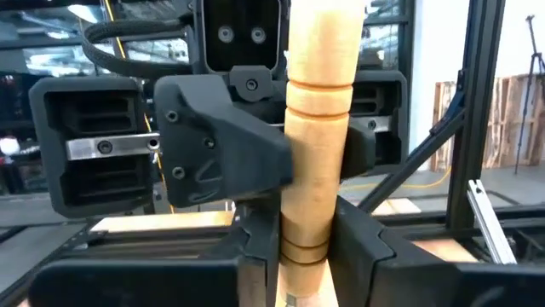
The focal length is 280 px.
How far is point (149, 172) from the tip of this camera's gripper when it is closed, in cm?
7.6

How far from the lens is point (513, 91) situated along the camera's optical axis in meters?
2.94

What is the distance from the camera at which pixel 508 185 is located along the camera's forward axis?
8.936ft

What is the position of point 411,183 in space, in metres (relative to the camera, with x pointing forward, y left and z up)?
(2.727, -1.358, -0.275)

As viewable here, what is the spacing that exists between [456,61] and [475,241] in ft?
9.76

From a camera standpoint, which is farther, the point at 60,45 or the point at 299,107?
the point at 60,45

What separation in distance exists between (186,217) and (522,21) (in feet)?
12.48

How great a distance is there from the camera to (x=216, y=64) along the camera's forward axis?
6.22 inches

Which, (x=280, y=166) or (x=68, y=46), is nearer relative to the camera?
(x=280, y=166)

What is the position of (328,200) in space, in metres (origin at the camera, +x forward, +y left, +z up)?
(0.086, -0.016, -0.014)

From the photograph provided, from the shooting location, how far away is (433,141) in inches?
17.71

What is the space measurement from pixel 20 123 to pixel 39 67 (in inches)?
25.11

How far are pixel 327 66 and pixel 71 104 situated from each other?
0.11 m

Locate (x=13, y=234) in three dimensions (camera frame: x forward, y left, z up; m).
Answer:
(2.363, 2.265, -0.674)

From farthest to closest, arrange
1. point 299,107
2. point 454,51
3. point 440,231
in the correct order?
point 454,51, point 440,231, point 299,107

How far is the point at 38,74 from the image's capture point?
294.8cm

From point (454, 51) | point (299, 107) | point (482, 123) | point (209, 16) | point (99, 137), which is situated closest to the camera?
point (299, 107)

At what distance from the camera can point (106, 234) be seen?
1.822 feet

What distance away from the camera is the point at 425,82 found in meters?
2.97

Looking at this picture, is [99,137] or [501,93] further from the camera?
[501,93]

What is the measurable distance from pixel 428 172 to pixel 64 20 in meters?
4.21

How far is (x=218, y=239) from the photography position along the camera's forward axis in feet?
1.70

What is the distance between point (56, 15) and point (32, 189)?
191.0 cm

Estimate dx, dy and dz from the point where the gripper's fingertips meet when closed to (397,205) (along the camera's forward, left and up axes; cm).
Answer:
(50.4, -26.3, -9.2)

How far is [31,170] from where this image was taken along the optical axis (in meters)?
3.03

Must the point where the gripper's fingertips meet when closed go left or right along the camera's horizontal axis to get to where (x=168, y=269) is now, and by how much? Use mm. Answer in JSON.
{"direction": "left", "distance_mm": 24}

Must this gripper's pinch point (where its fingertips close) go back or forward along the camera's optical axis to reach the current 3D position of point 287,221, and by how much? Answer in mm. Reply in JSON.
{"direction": "back", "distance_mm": 21}
